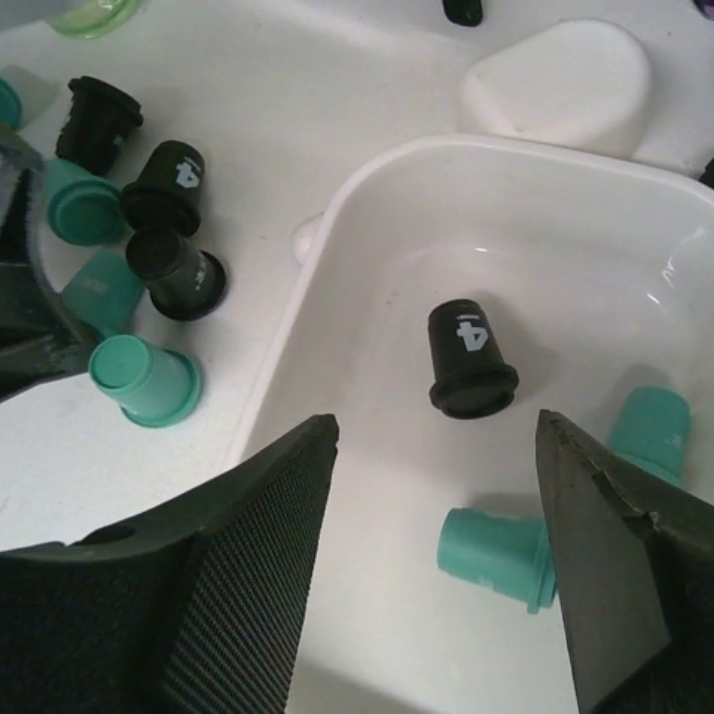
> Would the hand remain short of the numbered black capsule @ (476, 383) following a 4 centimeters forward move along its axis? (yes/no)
yes
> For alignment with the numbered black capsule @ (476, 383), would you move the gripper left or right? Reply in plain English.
Measured against the claw, the numbered black capsule @ (476, 383) lies right.
